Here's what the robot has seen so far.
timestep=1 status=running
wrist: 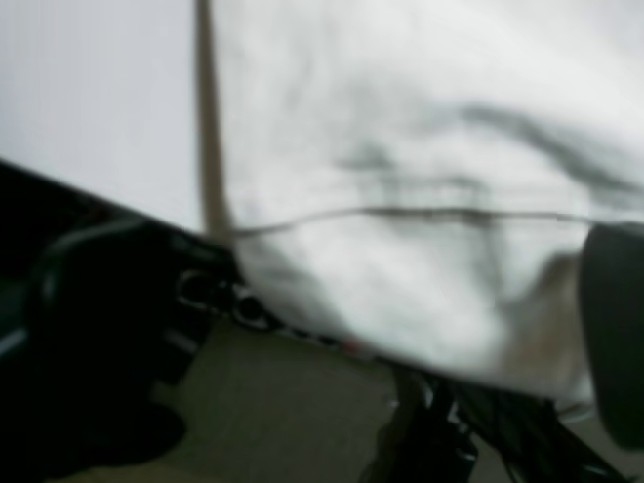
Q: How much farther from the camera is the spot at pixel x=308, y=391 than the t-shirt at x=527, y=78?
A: 78.1 centimetres
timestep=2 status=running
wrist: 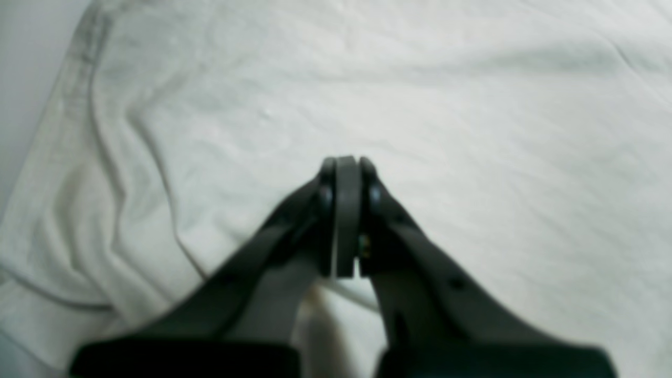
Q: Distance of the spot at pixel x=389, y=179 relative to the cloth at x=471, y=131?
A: 5.4 centimetres
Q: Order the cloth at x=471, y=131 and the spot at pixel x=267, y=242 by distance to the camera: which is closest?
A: The spot at pixel x=267, y=242
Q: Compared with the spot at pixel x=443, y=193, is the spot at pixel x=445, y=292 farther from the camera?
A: No
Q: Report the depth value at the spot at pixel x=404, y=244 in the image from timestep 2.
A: 7.5 centimetres
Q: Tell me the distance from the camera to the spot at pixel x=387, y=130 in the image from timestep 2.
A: 15.5 centimetres
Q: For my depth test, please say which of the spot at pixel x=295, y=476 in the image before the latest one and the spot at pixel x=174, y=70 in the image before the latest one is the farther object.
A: The spot at pixel x=295, y=476 in the image before the latest one
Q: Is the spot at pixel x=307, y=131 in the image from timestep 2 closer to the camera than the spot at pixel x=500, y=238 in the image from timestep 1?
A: No
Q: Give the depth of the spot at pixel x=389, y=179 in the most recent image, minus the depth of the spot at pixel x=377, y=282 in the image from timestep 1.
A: 3.8 centimetres
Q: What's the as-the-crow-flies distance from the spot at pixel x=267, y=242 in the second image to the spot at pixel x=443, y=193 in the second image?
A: 10.9 centimetres
